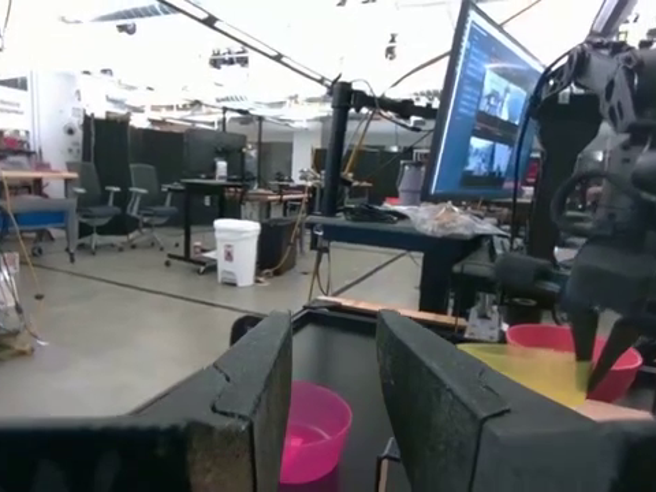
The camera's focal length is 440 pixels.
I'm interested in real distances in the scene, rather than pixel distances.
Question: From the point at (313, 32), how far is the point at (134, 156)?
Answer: approx. 2.42 m

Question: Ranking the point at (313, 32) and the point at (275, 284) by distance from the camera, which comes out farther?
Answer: the point at (313, 32)

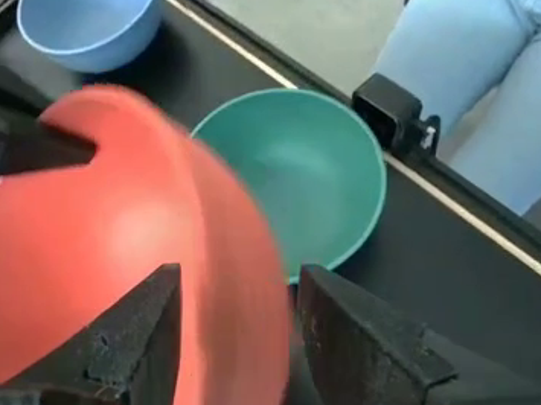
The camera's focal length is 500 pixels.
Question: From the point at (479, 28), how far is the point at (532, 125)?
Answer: approx. 0.15 m

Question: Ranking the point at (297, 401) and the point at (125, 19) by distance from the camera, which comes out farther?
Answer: the point at (125, 19)

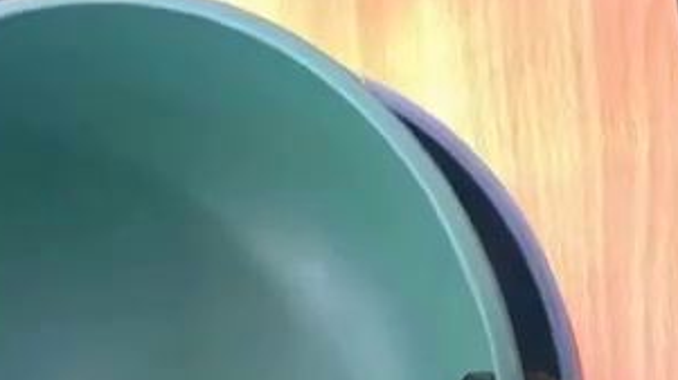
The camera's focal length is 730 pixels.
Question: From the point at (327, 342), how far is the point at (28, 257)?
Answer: approx. 0.06 m

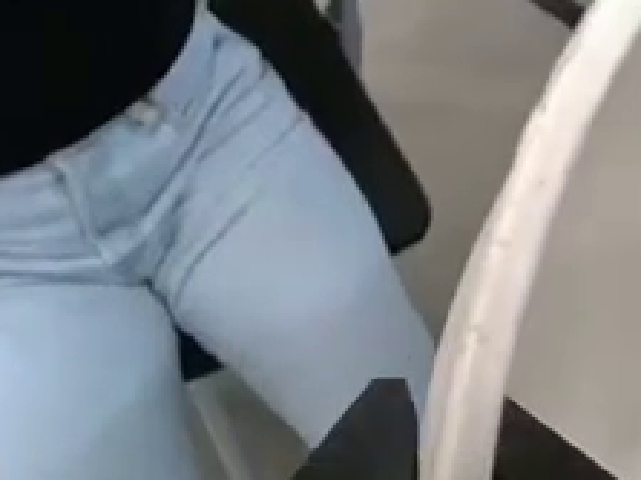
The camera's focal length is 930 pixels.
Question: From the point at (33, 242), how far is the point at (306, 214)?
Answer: approx. 0.21 m

